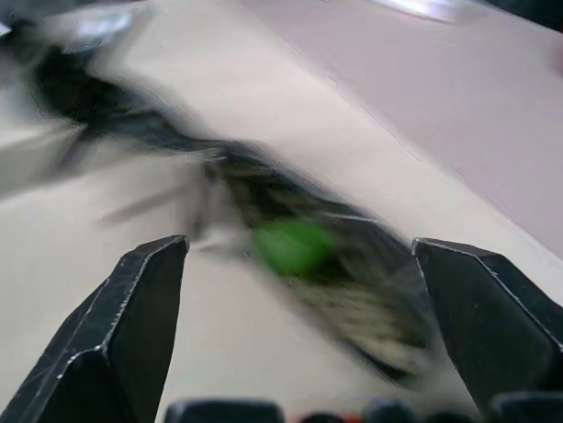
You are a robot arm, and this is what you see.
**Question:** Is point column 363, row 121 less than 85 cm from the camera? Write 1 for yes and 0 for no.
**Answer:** 1

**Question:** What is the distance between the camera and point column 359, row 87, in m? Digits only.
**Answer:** 0.414

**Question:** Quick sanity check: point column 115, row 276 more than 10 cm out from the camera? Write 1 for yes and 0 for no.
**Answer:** 0

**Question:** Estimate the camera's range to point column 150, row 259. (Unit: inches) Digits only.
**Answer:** 3.0

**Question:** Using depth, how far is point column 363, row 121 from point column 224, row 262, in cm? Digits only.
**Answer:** 21.5

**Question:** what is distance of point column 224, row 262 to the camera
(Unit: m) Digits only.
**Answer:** 0.242

